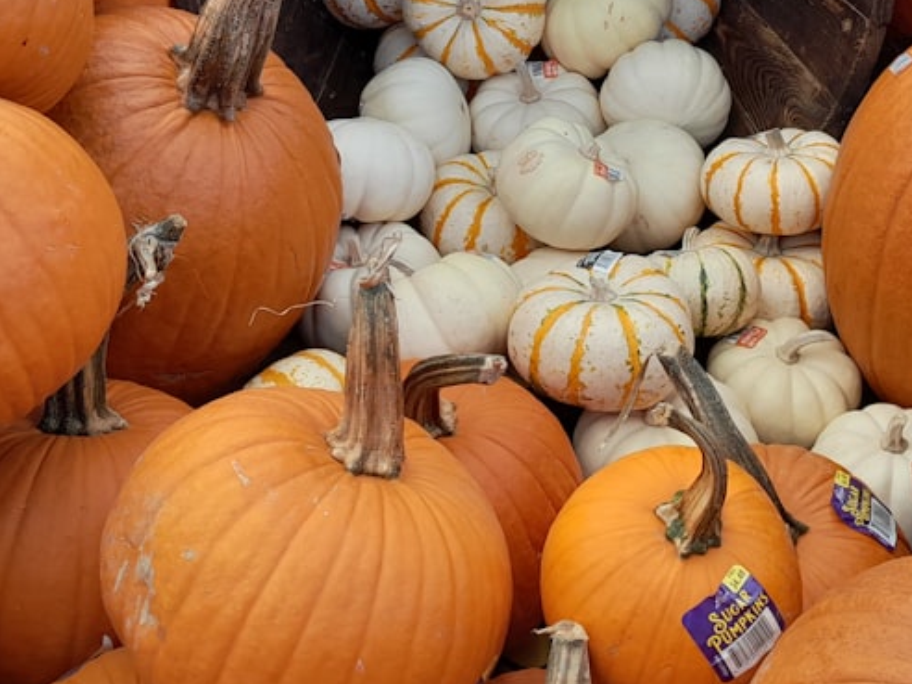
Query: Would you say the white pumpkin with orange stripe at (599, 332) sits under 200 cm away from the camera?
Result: yes
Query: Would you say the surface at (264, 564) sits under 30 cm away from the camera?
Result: no
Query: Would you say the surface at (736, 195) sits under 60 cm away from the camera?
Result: no
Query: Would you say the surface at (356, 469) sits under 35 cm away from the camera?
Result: no
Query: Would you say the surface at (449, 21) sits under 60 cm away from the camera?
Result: no
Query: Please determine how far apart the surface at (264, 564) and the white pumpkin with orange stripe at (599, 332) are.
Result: About 12.1 in, straight-line.
